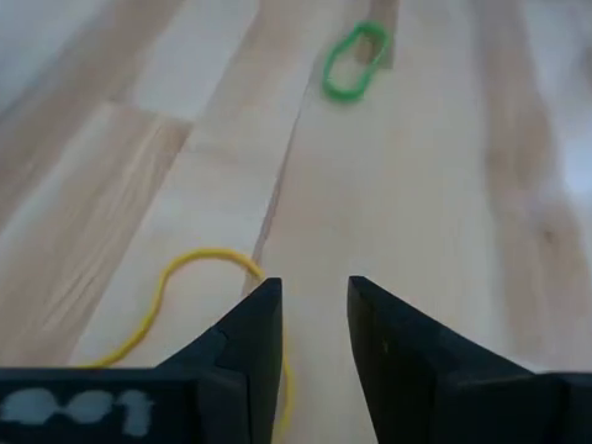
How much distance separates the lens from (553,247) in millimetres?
171

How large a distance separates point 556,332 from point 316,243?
3.68 inches

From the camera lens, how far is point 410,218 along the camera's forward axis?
168mm

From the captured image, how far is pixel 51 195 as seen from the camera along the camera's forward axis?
0.149 meters

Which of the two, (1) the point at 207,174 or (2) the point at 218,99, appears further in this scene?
(2) the point at 218,99

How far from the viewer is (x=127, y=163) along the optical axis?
0.164 meters

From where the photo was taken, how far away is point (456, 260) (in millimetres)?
159

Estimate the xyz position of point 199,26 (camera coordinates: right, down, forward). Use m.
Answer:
(-0.056, -0.113, 0.230)

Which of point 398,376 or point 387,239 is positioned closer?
point 398,376

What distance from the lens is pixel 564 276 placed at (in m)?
0.162

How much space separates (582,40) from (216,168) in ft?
0.935

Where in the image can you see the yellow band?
[200,290]

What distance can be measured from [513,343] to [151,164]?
15.5 cm

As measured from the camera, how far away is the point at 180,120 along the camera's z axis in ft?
0.600

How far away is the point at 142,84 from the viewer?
19.4 centimetres

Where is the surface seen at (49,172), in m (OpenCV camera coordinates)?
(-0.098, -0.020, 0.156)

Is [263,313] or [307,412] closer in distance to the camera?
[263,313]

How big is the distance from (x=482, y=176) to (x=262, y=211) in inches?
4.21
